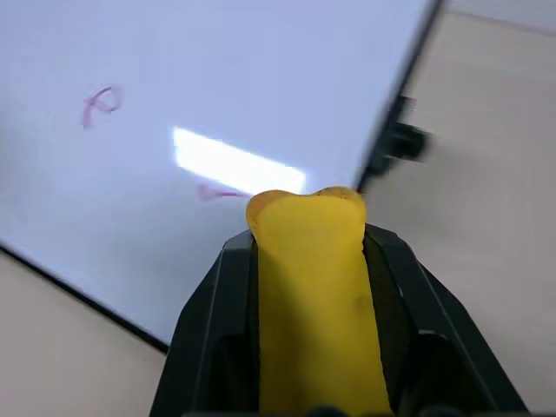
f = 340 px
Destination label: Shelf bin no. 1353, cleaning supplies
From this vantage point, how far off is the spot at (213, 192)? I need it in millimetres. ~158 millimetres
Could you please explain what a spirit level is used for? A spirit level is used to check whether a surface is perfectly horizontal or vertical.
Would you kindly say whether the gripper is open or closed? The gripper is closed on a yellow object.
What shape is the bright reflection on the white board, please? A long, slanted rectangle
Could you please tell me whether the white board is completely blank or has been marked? Marked in places
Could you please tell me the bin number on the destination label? Bin no. 1353
